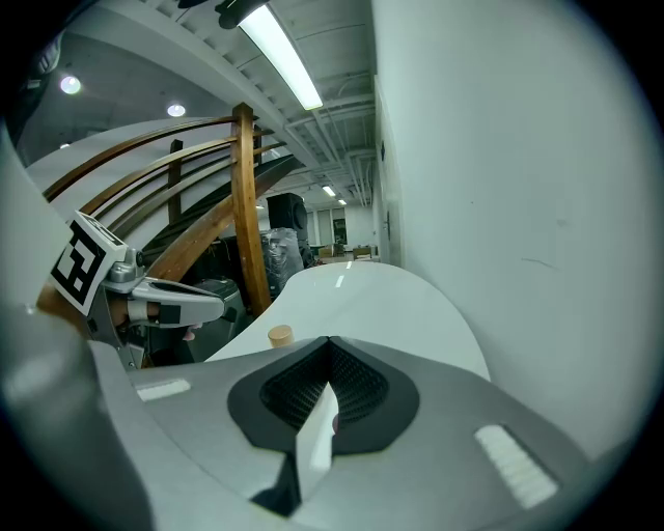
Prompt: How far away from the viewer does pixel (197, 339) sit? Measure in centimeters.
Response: Roughly 70.4 centimeters.

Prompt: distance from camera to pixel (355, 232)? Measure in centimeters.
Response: It's about 406.8 centimeters away.

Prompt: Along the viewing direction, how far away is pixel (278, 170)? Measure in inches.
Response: It's roughly 70.6 inches from the lens.

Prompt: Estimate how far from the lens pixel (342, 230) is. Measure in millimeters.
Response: It's roughly 4107 millimeters from the lens.

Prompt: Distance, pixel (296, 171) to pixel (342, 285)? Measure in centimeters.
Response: Estimated: 298.4 centimeters.

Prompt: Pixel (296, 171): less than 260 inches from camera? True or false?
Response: true

